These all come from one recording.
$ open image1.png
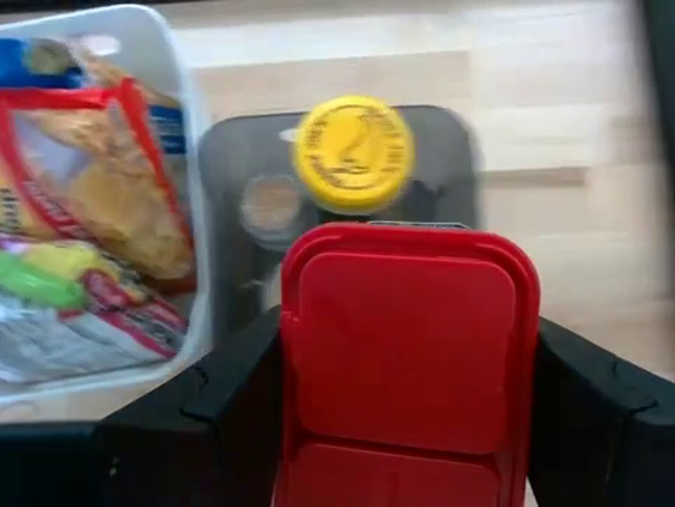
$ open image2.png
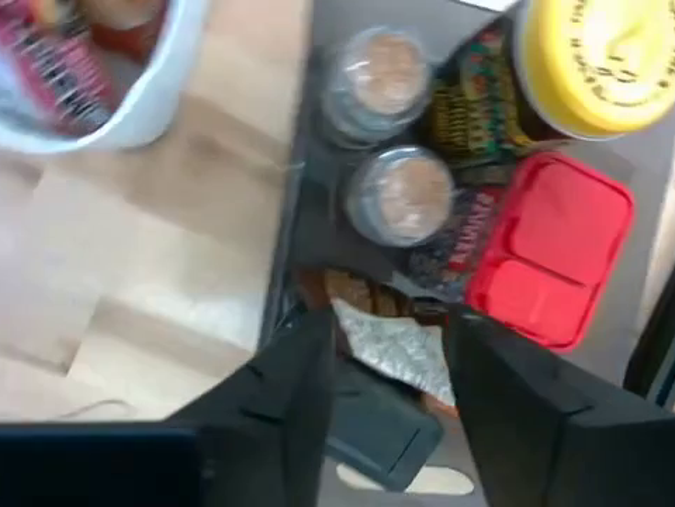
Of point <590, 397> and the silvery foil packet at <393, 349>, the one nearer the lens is point <590, 397>.
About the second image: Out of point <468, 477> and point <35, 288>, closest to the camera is point <35, 288>.
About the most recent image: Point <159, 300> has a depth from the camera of 23 cm.
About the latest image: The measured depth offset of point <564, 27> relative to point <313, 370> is 4 cm.
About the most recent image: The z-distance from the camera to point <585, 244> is 16 cm.
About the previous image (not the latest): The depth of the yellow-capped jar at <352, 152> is 19 cm.
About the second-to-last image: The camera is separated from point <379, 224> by 8 cm.
